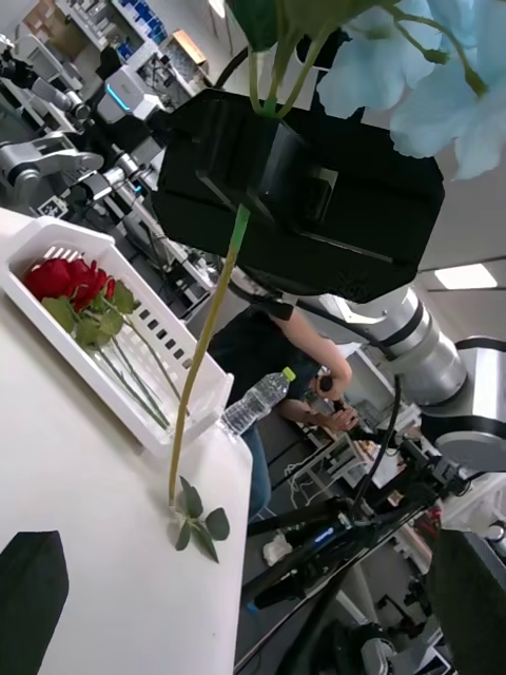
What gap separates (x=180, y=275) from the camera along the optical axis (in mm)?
3959

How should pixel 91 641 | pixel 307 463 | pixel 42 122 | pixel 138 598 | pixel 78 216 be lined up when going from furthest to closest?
1. pixel 42 122
2. pixel 307 463
3. pixel 78 216
4. pixel 138 598
5. pixel 91 641

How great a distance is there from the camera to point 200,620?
438mm

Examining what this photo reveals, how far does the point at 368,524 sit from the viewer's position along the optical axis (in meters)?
1.081

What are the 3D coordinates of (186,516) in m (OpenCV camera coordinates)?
(-0.086, 0.239, 0.550)

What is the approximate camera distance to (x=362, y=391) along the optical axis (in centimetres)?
551.9

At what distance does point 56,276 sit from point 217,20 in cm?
592.5

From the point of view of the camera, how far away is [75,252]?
2.248ft

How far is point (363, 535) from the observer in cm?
106.6

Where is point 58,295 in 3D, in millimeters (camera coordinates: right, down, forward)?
(-273, -60, 585)

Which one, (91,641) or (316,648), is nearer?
(91,641)

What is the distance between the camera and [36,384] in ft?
1.610

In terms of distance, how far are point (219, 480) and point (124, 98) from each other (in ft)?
6.121

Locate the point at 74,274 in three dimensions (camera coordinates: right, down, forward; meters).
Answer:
(-0.259, -0.093, 0.605)

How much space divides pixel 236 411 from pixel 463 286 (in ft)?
16.485

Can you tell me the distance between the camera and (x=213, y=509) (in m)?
0.637

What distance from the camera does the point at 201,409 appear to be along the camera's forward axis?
705 millimetres

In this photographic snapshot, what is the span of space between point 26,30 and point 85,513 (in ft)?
21.297

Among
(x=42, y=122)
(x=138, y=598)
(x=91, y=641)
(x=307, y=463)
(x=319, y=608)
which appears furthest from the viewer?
(x=42, y=122)

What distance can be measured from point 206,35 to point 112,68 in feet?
13.228

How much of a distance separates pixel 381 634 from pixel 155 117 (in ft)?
9.286

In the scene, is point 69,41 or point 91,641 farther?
point 69,41

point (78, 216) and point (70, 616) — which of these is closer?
point (70, 616)
